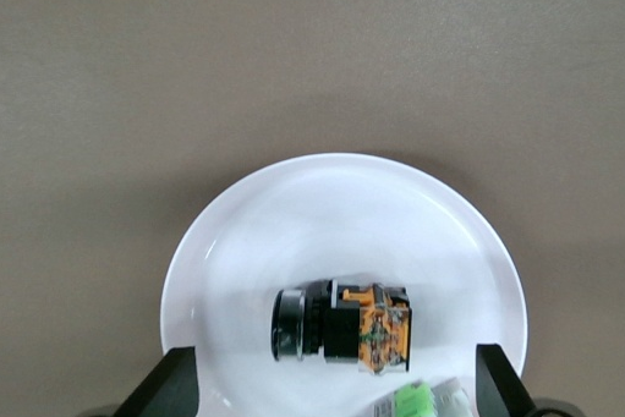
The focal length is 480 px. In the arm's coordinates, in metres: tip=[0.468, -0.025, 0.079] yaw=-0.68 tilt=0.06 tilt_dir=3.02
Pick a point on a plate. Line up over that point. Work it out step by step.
Plate: at (366, 219)
Going straight down, the gripper lands at: (353, 271)
Gap right in the image ≈ 0.007 m
Gap up in the image ≈ 0.029 m
Image right, in the arm's axes = (cos(yaw), sin(yaw)) = (cos(-0.68), sin(-0.68)) = (0.778, -0.629)
Image up, in the arm's axes = (-sin(yaw), cos(yaw)) = (0.629, 0.778)
Move = gap right · image right + gap up · image up = 0.007 · (0.778, -0.629) + 0.029 · (0.629, 0.778) = (0.024, 0.018) m
New position = tip + move = (0.468, -0.025) + (0.024, 0.018) = (0.492, -0.007) m
Distance to move = √(0.024² + 0.018²) = 0.030 m
Lined up already (within 0.02 m)? 0.030 ≥ 0.02, so no
